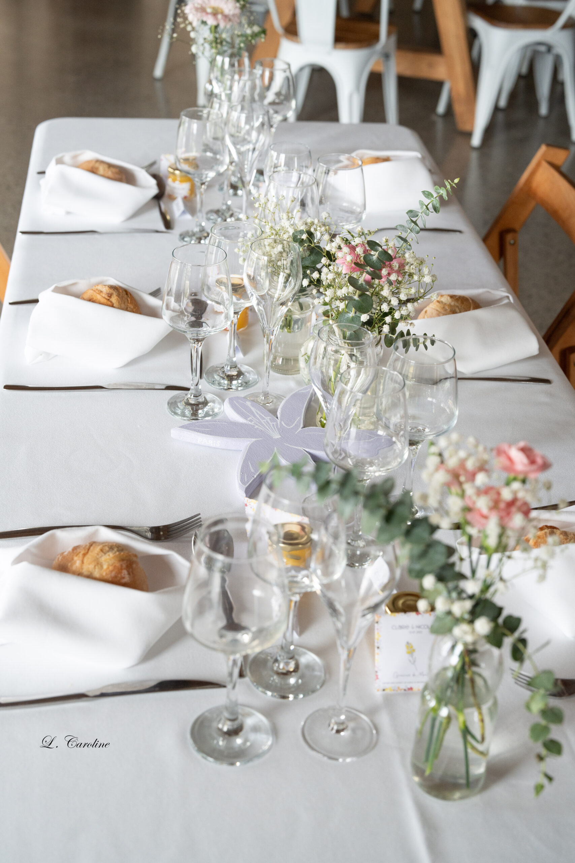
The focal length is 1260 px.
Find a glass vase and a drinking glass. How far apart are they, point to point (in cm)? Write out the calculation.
Glass vase: pixel (456, 718), depth: about 86.6 cm
Drinking glass: pixel (233, 626), depth: about 85.9 cm
Difference across the image: about 16.5 cm
Depth difference = 86.6 - 85.9 = 0.7 cm
Total distance = sqrt(difference across the image^2 + depth difference^2) = sqrt(16.5^2 + 0.7^2) = 16.5 cm
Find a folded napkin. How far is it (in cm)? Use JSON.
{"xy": [91, 326], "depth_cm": 134.1}
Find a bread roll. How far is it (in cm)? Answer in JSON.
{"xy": [103, 564], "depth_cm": 100.3}
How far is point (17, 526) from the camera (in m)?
1.084
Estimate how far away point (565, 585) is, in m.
1.023
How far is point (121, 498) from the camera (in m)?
1.134
